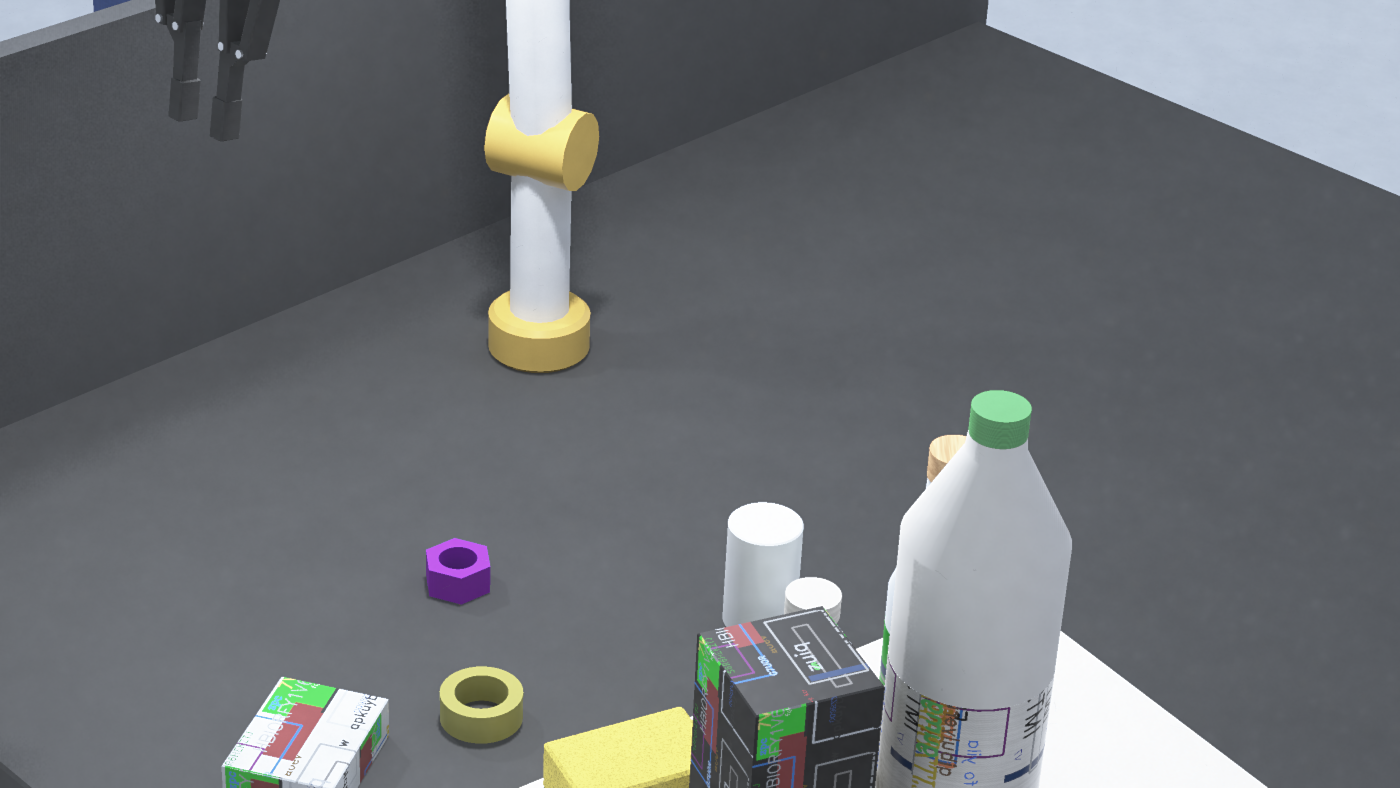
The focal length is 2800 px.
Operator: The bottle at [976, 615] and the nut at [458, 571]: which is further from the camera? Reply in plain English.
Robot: In this photo, of the bottle at [976, 615] and the nut at [458, 571], the more distant one is the nut.
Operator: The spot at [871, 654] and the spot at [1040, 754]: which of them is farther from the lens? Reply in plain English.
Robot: Between the spot at [871, 654] and the spot at [1040, 754], the object deeper in the scene is the spot at [871, 654].
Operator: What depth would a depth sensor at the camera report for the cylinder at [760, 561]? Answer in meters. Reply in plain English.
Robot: The depth at the cylinder at [760, 561] is 1.70 m.
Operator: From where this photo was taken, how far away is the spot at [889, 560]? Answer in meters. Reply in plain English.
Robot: From the viewpoint of this photo, the spot at [889, 560] is 1.81 m away.
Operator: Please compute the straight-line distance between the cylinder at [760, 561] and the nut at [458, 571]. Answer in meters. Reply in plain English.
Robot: The segment joining the cylinder at [760, 561] and the nut at [458, 571] has a length of 0.19 m.
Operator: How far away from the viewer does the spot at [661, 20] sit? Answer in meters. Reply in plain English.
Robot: The spot at [661, 20] appears at a camera distance of 2.23 m.
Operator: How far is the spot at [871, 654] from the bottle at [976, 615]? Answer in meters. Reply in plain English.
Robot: The bottle at [976, 615] lies at a distance from the spot at [871, 654] of about 0.33 m.
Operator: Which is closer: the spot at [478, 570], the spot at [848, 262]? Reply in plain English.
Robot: Comparing the spot at [478, 570] and the spot at [848, 262], the smaller distance from the camera belongs to the spot at [478, 570].
